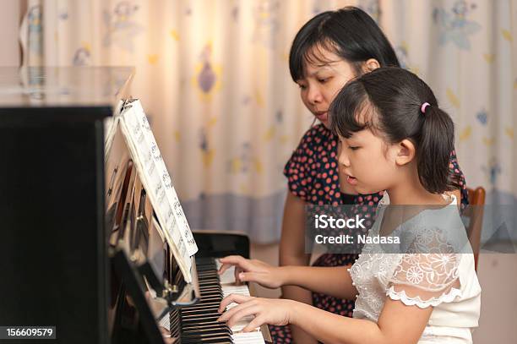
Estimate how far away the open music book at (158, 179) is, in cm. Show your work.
Opposite edges: (122, 104), (191, 280)
True size ~ 34.0 cm
Size in the image = sqrt((191 - 122)**2 + (280 - 104)**2) = 189 px
Focal length ~ 1280 px
Depth = focal length * true size / size in the image = 1280 * 34.0 / 189 = 230.3 cm
